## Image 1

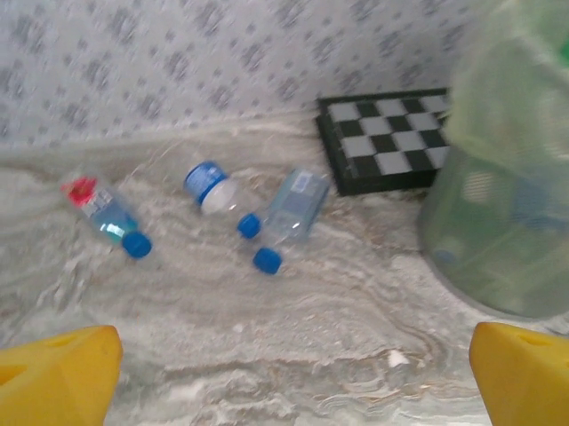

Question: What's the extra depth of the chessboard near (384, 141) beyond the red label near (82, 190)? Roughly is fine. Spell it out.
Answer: Nine centimetres.

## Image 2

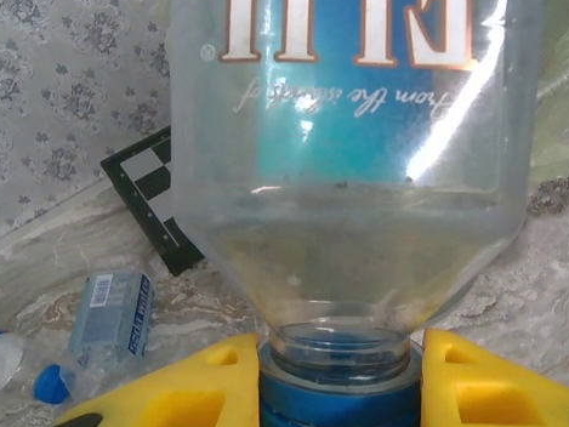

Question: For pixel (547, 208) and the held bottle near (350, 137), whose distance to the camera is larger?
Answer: Pixel (547, 208).

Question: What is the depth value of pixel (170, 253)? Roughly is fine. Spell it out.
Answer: Fifty centimetres.

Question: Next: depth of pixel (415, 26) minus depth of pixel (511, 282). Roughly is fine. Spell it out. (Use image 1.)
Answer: Twenty-one centimetres.

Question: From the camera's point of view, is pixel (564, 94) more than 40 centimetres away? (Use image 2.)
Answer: No.

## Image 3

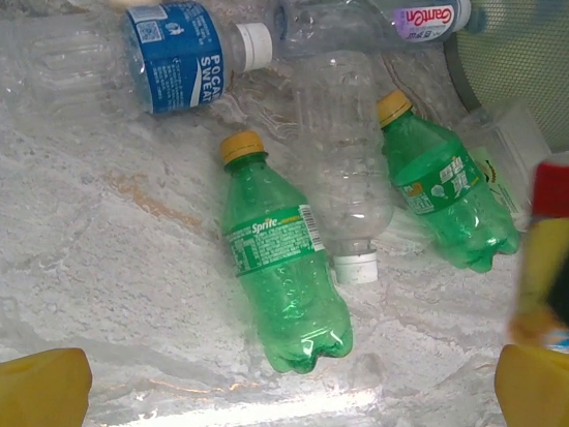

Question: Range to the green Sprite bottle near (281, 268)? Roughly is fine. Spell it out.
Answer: Twenty-five centimetres.

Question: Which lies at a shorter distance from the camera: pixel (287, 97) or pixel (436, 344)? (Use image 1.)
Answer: Pixel (436, 344).

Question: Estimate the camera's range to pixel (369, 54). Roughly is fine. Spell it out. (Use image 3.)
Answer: Thirty-six centimetres.

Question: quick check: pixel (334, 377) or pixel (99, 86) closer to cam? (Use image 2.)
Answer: Pixel (334, 377).

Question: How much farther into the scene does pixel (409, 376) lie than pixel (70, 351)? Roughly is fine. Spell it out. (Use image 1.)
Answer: Thirty centimetres.

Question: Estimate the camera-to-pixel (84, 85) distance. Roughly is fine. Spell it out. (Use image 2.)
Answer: Fifty-eight centimetres.

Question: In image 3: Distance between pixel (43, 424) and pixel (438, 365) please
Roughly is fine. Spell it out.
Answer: Thirty-four centimetres.

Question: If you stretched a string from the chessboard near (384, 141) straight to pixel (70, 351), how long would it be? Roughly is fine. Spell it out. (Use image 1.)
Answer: Fifty-one centimetres.

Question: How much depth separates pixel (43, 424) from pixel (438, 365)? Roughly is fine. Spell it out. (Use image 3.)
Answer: Twenty-seven centimetres.

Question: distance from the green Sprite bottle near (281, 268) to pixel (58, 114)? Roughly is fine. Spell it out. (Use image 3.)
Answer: Eighteen centimetres.

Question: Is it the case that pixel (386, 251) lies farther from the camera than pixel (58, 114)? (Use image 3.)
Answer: Yes.

